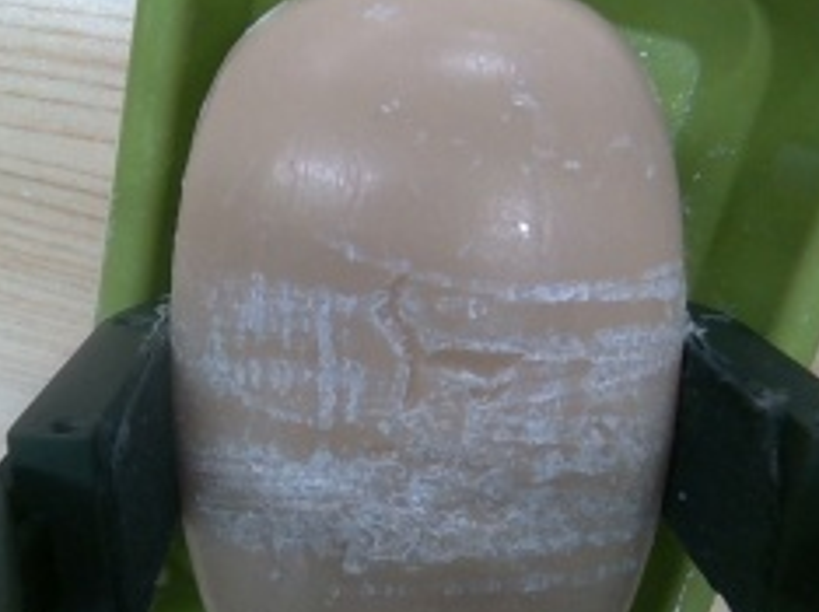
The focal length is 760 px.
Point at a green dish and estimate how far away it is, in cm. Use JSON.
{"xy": [771, 5], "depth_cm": 10.8}
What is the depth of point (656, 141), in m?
0.08
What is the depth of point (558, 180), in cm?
7.0
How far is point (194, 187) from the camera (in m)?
0.08
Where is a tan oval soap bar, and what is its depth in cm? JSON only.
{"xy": [428, 330], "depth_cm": 7.0}
